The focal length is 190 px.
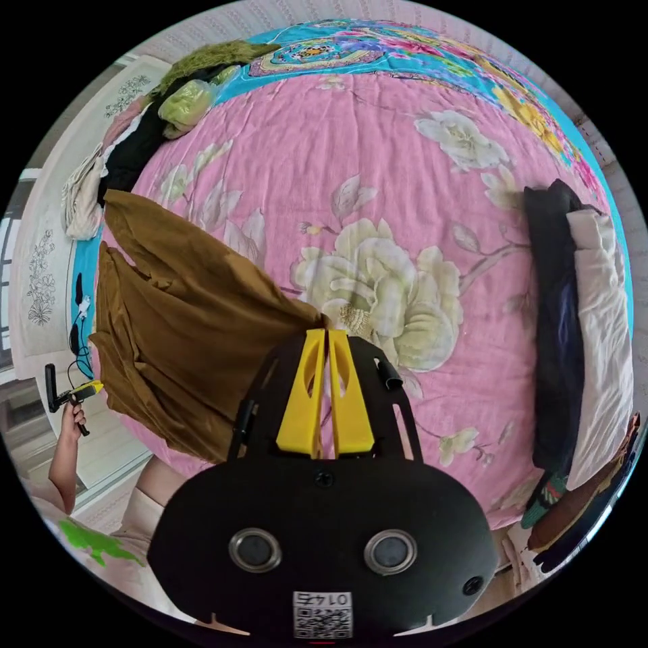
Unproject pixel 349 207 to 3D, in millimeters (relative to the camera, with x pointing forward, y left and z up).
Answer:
(189, -31, 142)

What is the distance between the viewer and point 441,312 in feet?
0.607

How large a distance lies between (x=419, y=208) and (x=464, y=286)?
101mm

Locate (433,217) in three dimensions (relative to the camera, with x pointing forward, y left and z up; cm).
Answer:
(17.0, -12.5, 12.9)

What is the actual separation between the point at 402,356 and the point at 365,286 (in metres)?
0.088

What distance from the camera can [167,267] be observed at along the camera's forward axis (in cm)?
23.9

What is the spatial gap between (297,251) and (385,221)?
10.9cm

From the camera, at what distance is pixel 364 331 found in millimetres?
211

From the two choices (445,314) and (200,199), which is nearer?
(445,314)

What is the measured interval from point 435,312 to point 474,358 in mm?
77

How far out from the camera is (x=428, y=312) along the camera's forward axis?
18.8 centimetres

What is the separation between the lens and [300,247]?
21.4 centimetres

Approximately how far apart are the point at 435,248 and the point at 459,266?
3.5cm

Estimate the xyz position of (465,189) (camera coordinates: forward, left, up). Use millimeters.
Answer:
(149, -172, 171)

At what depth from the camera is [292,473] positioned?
46mm

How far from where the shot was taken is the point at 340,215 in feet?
0.637

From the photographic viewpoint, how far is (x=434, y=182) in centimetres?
15.8

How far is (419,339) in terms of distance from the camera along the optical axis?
0.194 metres

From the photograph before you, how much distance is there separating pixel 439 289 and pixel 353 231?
117 mm

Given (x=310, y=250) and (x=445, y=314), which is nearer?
(x=445, y=314)
